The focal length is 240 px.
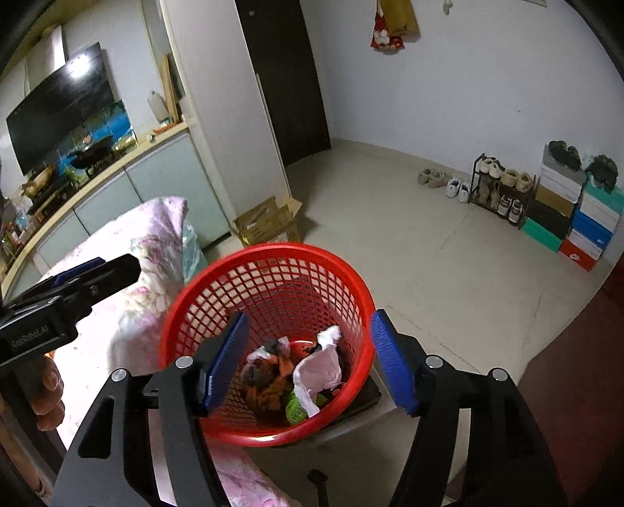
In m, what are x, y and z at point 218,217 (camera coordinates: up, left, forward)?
(0.231, 0.541, 1.348)

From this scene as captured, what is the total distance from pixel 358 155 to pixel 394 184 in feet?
2.10

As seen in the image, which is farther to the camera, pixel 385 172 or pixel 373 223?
pixel 385 172

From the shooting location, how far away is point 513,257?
896 mm

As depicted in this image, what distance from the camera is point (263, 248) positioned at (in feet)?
0.86

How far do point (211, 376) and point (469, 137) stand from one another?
1.76 meters

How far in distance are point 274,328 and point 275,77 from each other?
206.8 centimetres

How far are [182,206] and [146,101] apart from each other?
4.525ft

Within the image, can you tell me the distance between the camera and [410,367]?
72mm

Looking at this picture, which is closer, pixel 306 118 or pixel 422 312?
pixel 422 312

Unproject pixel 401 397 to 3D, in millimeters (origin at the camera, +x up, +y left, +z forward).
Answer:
(-49, -32, 68)

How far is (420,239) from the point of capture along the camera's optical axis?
3.701 ft

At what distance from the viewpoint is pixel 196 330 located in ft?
0.78

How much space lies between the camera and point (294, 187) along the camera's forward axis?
175.7 centimetres

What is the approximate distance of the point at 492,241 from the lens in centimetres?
100.1

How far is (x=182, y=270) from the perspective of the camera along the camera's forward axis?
36.3 centimetres

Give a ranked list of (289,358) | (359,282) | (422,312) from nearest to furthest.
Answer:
(359,282), (289,358), (422,312)

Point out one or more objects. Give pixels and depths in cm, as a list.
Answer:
- dark low platform (367, 394): 29.4 cm
